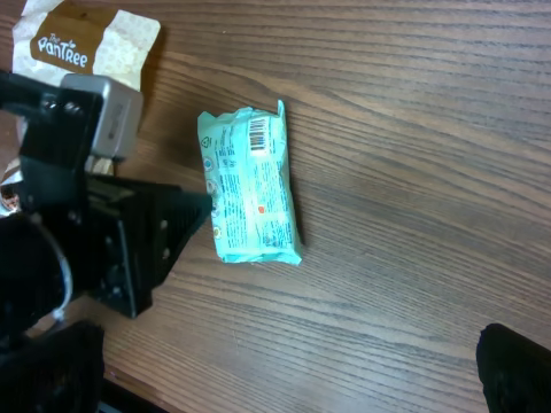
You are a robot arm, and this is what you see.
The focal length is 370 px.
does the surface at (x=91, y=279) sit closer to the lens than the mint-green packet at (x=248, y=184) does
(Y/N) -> Y.
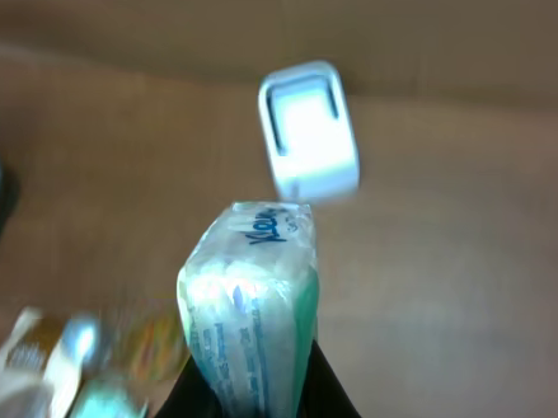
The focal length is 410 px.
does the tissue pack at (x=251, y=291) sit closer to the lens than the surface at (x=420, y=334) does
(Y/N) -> Y.
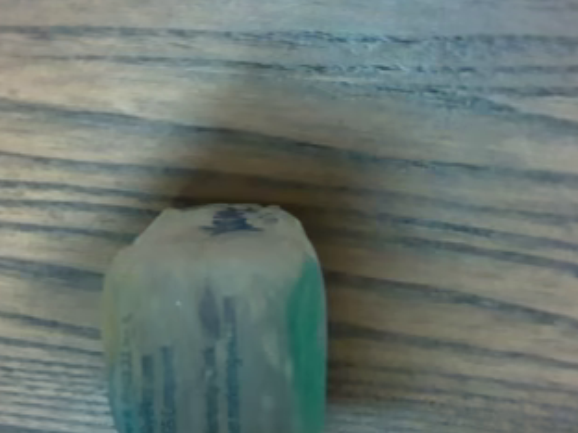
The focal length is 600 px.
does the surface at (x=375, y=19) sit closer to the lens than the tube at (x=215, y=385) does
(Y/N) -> N.
